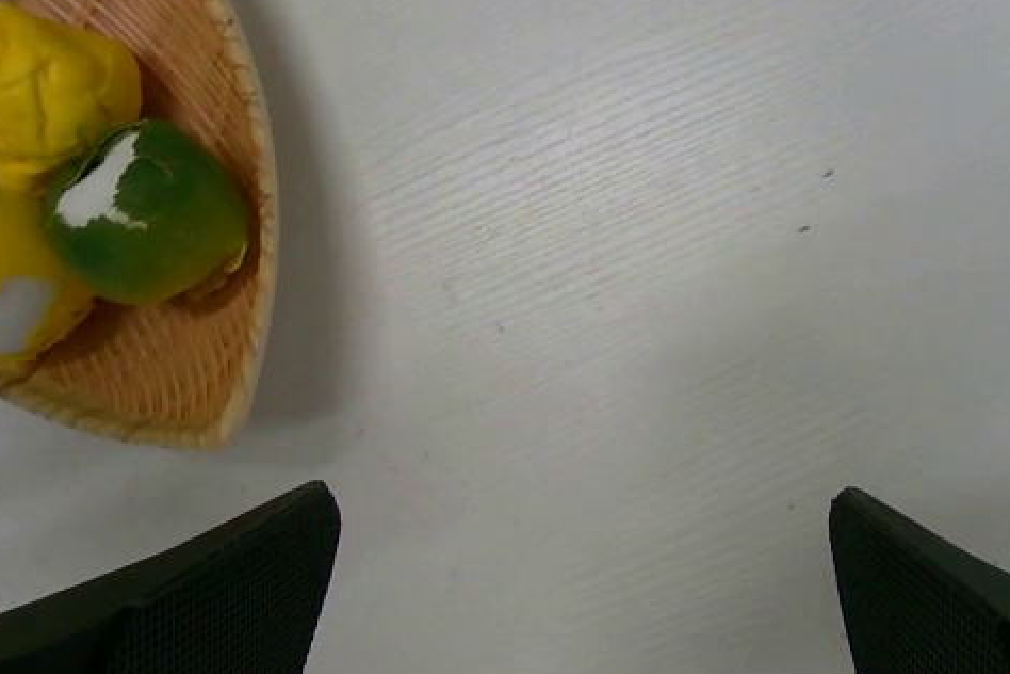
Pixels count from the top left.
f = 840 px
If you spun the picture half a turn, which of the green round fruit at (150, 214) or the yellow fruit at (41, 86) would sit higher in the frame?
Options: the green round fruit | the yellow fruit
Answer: the green round fruit
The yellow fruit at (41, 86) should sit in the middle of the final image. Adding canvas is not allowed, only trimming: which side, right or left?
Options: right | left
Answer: right
